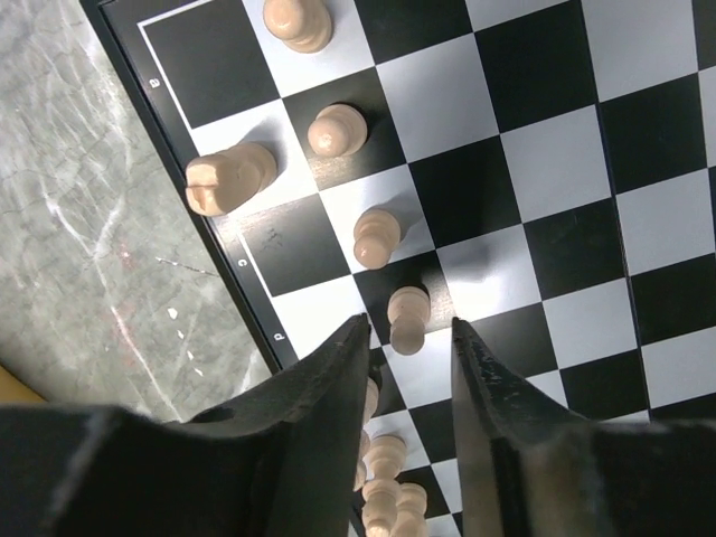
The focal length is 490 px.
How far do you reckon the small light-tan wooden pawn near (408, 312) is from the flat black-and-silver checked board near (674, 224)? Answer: Just about 98 millimeters.
